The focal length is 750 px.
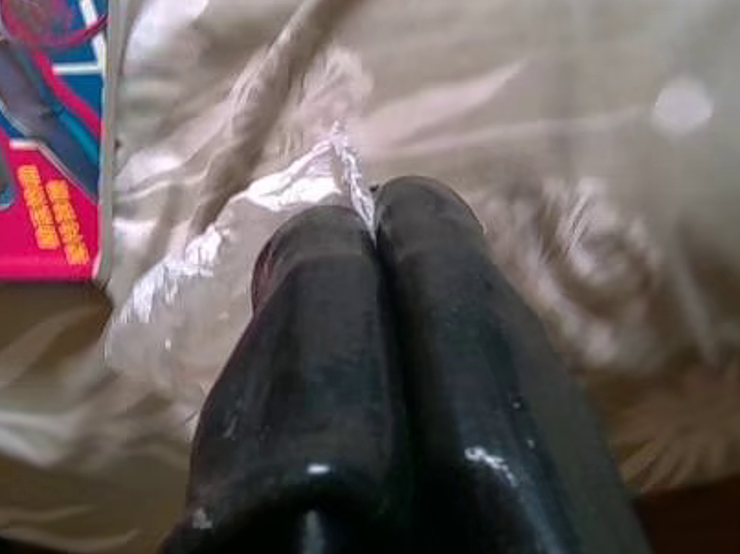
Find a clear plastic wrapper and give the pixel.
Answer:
[215, 283]

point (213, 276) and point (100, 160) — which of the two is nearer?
point (213, 276)

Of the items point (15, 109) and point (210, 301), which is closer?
point (210, 301)

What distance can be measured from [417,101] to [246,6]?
7.0cm

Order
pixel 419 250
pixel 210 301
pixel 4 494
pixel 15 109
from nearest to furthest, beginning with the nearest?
pixel 419 250 < pixel 210 301 < pixel 15 109 < pixel 4 494

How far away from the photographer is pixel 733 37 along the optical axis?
273 mm

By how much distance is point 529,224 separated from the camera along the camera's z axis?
0.271m

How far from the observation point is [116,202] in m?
0.247

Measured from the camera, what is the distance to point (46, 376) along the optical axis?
0.898ft

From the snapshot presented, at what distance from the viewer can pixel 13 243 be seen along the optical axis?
242 millimetres

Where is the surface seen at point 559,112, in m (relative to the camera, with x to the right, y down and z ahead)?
(0.069, -0.061, 0.270)

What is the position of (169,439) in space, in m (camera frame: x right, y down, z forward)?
(-0.077, 0.062, 0.285)

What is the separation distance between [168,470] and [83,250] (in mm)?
98

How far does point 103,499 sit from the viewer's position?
298mm

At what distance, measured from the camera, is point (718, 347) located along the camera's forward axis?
0.302 m

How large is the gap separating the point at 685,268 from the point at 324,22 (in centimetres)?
16.5

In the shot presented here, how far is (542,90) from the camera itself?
0.270 metres

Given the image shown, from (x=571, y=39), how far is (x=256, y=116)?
0.397 ft
